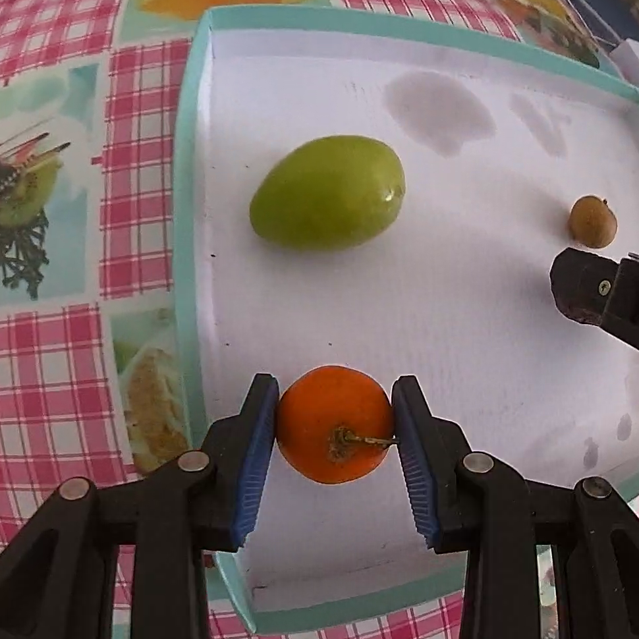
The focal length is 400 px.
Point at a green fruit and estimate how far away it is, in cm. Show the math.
Position in the image: (327, 192)
Endpoints: (255, 193), (405, 193)
Apparent size = 405 - 255 = 150 px
Actual size: about 4.9 cm
Distance = focal length * actual size / apparent size = 400 * 4.9 / 150 = 13.1 cm
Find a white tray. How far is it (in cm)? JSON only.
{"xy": [455, 315], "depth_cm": 15.4}
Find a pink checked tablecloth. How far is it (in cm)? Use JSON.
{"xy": [27, 408], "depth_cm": 11.5}
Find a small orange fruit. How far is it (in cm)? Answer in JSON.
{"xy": [334, 423], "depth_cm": 10.2}
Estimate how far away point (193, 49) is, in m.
0.127
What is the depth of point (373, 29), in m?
0.159
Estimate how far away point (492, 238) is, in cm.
16.7
